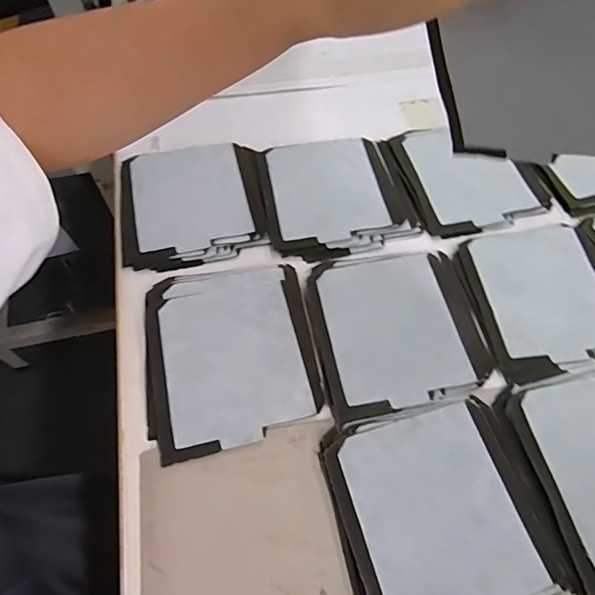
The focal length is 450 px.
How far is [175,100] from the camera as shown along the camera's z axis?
0.298 m

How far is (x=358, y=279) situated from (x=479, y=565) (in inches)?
9.19

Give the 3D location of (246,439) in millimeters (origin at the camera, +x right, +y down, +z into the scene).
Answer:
(-38, 105, 334)

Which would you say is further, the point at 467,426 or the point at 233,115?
the point at 233,115

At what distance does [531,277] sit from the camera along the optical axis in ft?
1.331

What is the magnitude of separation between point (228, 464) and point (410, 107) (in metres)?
0.453

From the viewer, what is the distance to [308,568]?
0.302 meters

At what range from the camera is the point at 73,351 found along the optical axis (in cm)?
117.1

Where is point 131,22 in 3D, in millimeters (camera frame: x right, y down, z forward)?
(-95, -157, 257)

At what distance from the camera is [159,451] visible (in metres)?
0.334

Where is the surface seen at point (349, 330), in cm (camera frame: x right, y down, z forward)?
(4.5, 2.8, 38.5)

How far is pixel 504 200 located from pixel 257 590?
1.340 feet

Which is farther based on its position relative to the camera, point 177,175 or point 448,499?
point 177,175

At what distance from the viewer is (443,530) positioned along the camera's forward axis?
305 mm

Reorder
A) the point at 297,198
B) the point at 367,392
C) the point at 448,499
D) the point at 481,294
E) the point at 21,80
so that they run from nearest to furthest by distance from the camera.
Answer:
the point at 21,80
the point at 448,499
the point at 367,392
the point at 481,294
the point at 297,198

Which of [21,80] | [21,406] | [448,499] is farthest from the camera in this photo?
[21,406]

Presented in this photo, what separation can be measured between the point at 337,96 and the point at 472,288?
0.291 metres

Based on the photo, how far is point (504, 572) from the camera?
293mm

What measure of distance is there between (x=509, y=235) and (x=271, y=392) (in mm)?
278

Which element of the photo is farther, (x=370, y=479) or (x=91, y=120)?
(x=370, y=479)

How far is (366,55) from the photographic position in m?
0.580

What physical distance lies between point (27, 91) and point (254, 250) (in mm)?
214

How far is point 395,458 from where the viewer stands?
12.94 inches
